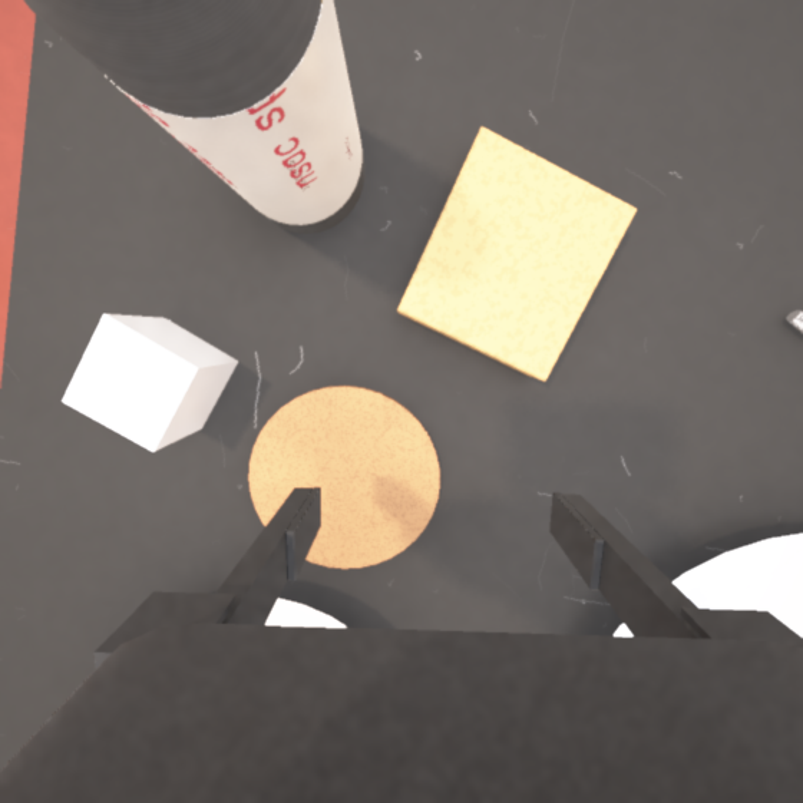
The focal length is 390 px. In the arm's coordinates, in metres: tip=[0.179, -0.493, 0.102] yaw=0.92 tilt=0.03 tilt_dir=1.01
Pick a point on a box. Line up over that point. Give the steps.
Box: at (515, 255)
Spot straight below the gripper: (424, 458)
Error right in the image ≈ 0.033 m
Error up in the image ≈ 0.092 m
Image right, in the arm's axes = (cos(yaw), sin(yaw)) = (cos(0.92), sin(0.92)) = (0.606, 0.796)
Image up, in the arm's axes = (-sin(yaw), cos(yaw)) = (-0.796, 0.606)
Move = error right * image right + error up * image up = 0.033 * (0.606, 0.796) + 0.092 * (-0.796, 0.606) = (-0.053, 0.082) m
Goal = tip + move = (0.179, -0.493) + (-0.053, 0.082) = (0.126, -0.411) m
Distance to move = sqrt((-0.053)^2 + 0.082^2) = 0.098 m
Lined up before moving (within 0.02 m)? 0.098 >= 0.02, so no
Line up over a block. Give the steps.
Block: at (148, 379)
Spot straight below the gripper: (424, 458)
Error right in the image ≈ -0.108 m
Error up in the image ≈ 0.041 m
Image right, in the arm's axes = (cos(yaw), sin(yaw)) = (cos(0.92), sin(0.92)) = (0.606, 0.796)
Image up, in the arm's axes = (-sin(yaw), cos(yaw)) = (-0.796, 0.606)
Move = error right * image right + error up * image up = -0.108 * (0.606, 0.796) + 0.041 * (-0.796, 0.606) = (-0.098, -0.061) m
Goal = tip + move = (0.179, -0.493) + (-0.098, -0.061) = (0.081, -0.554) m
Distance to move = sqrt((-0.098)^2 + (-0.061)^2) = 0.115 m
Lined up before moving (within 0.02 m)? 0.115 >= 0.02, so no
